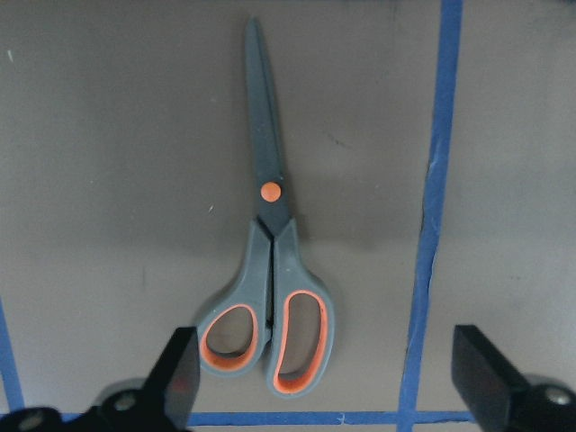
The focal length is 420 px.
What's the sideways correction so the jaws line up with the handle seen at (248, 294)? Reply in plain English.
Taken left-right from the claw, the handle seen at (248, 294) is located 1.4 inches to the left.
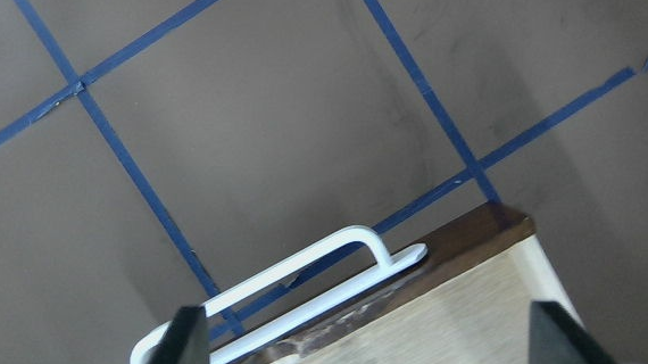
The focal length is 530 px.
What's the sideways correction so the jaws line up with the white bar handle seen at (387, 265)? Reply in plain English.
Taken left-right from the claw, the white bar handle seen at (387, 265) is located 0.9 inches to the right.
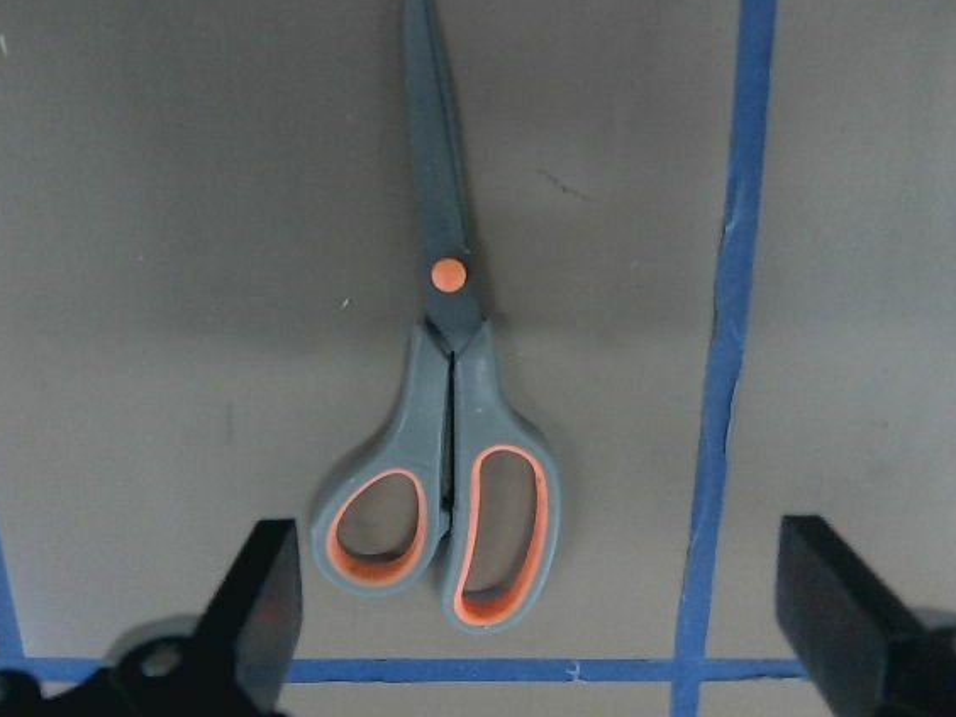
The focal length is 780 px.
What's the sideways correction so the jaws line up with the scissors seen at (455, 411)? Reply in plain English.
Taken left-right from the claw, the scissors seen at (455, 411) is located 0.7 inches to the left.
